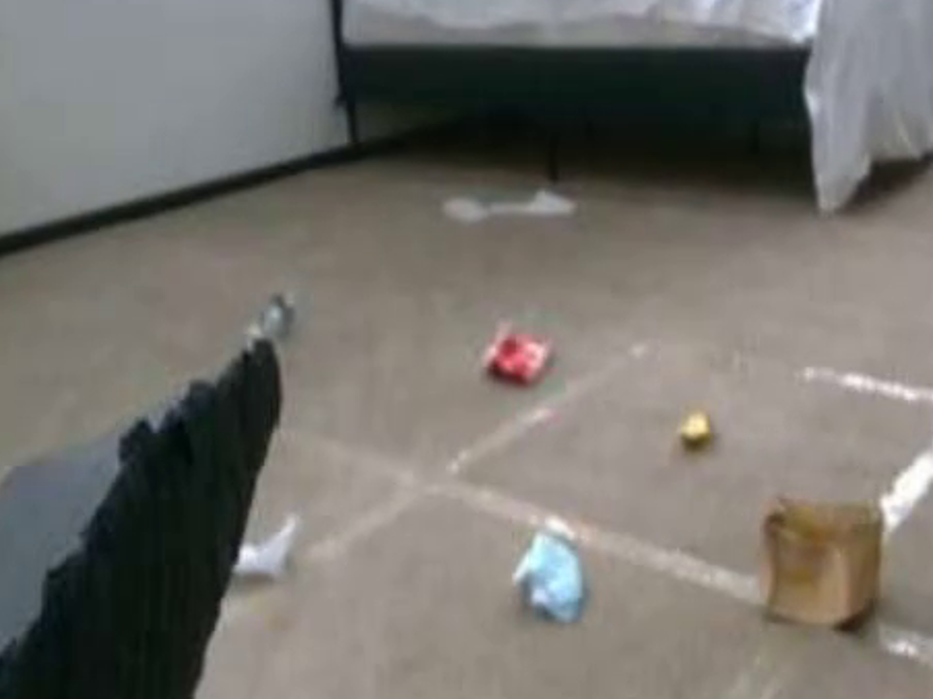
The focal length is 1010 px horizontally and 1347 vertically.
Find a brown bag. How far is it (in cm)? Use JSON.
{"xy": [820, 545], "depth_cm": 112.7}
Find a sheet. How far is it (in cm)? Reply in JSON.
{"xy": [911, 19], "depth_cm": 291.6}
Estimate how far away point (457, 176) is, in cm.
347.5
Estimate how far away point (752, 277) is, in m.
2.25
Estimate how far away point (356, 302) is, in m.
2.29
